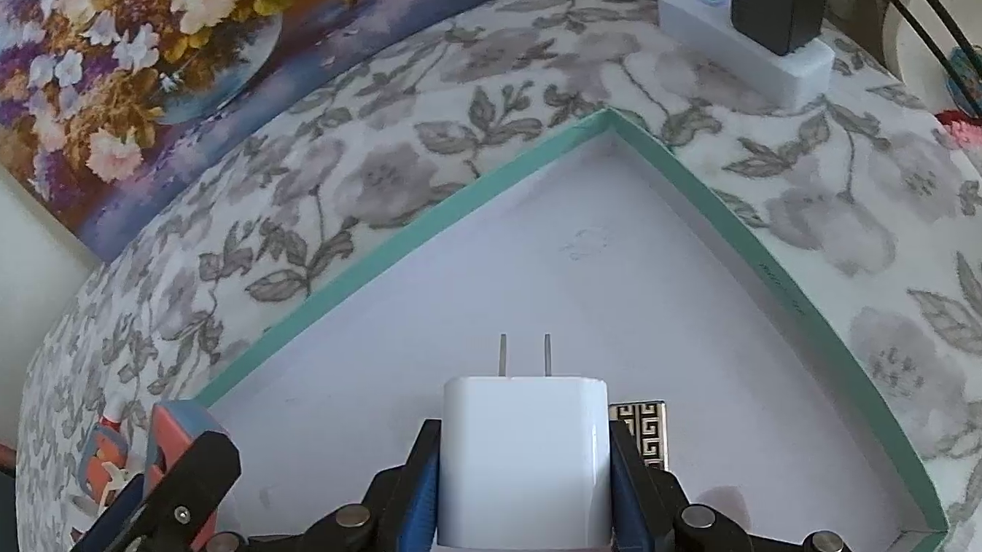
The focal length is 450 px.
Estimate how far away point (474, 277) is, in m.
0.207
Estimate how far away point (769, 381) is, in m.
0.152
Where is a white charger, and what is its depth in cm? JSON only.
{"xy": [525, 443], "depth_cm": 9.9}
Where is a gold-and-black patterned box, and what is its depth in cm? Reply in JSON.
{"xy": [642, 416], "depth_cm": 14.8}
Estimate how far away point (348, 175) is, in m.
0.271
